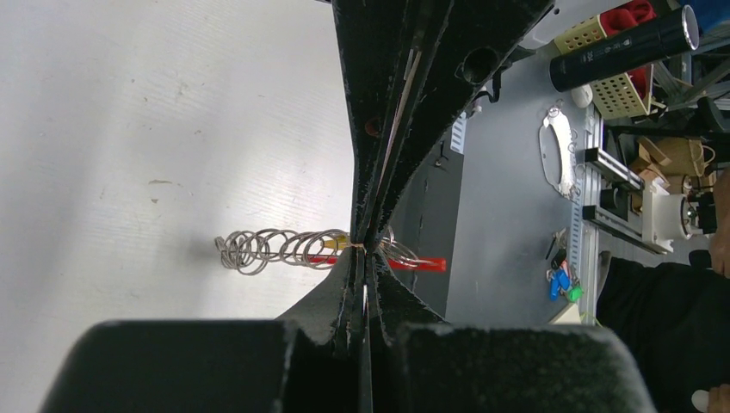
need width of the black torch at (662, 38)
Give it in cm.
Probably around 6.5 cm.
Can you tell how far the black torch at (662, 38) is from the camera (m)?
Around 0.587 m.
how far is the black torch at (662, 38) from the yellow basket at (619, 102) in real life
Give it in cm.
24.0 cm or so.
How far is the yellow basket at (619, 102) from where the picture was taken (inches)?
Close to 31.9 in.
